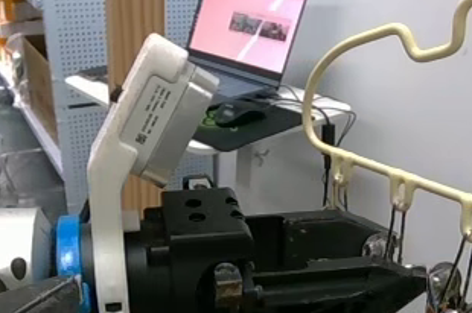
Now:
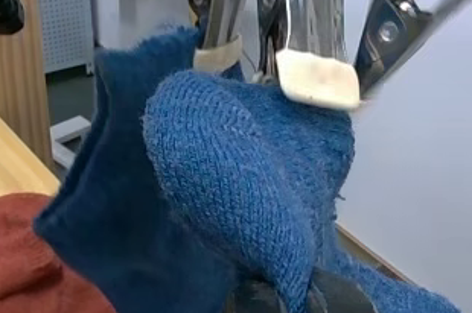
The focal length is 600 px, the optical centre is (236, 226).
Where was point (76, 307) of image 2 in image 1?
out of view
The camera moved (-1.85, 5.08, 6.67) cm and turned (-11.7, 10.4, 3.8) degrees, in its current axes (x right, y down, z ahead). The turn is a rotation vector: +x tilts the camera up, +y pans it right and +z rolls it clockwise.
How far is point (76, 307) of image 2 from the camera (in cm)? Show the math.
Match in image 1: out of view, so can't triangulate
Depth ≈ 31.2 cm
